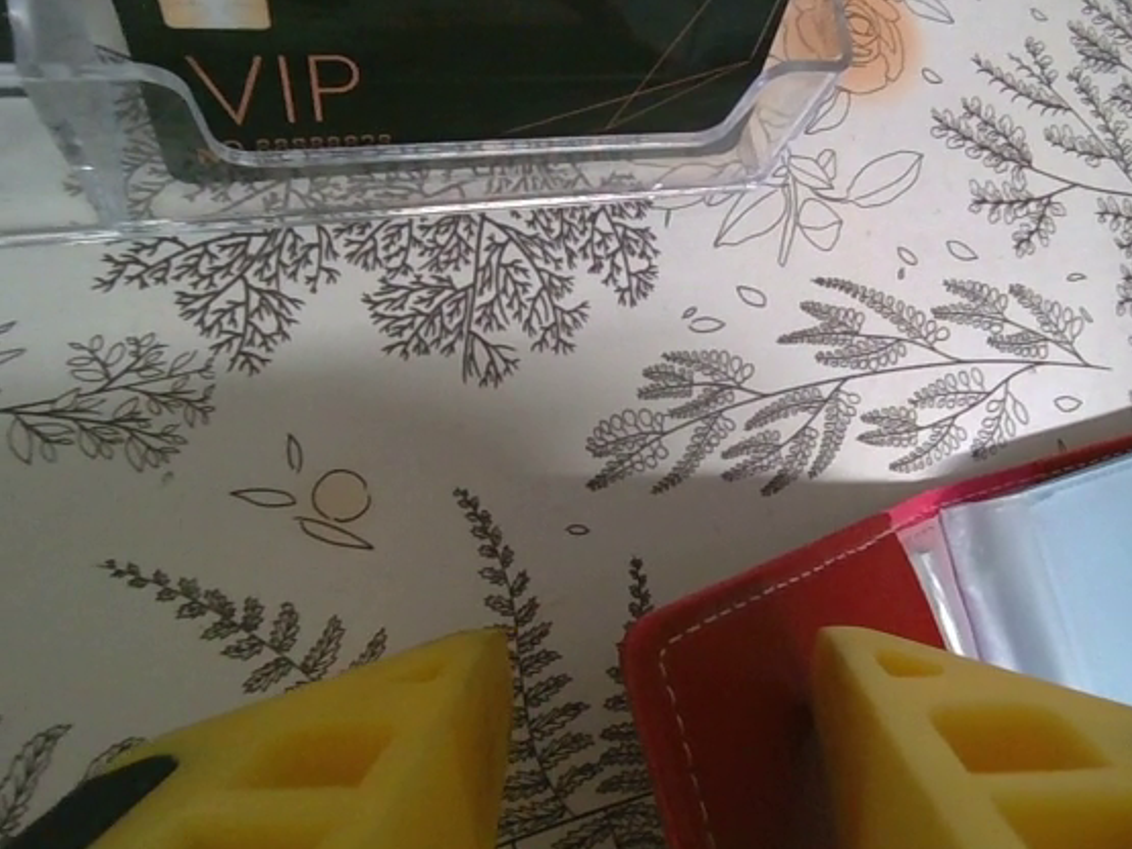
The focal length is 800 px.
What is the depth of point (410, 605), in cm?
10.9
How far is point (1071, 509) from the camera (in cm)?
13.5
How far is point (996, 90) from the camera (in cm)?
16.5
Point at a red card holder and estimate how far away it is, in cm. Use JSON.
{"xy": [714, 662], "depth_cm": 9.8}
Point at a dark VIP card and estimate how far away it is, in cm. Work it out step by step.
Location: (325, 13)
Edges: (121, 16), (780, 16)
Size in the image = 780 - 121 = 659 px
True size ≈ 8.4 cm
Distance from the camera = focal length × true size / size in the image = 800 × 8.4 / 659 = 10.2 cm
